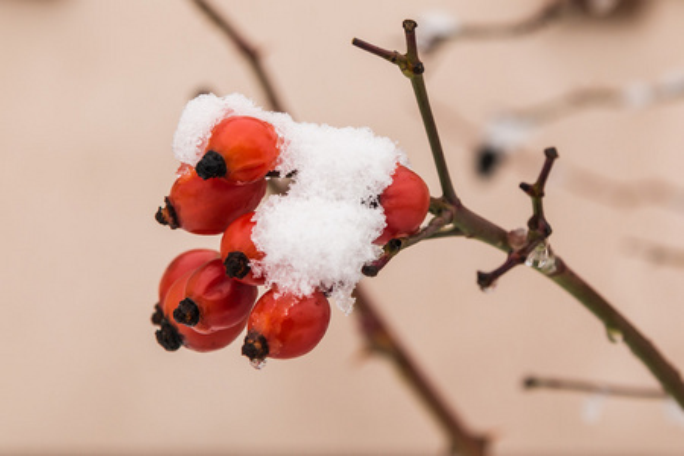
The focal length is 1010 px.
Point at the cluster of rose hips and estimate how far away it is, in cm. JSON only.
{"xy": [228, 271], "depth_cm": 12.6}
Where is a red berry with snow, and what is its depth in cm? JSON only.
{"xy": [207, 202], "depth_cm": 13.5}
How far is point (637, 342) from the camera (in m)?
0.155
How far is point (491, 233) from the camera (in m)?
0.142
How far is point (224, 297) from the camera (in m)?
0.134
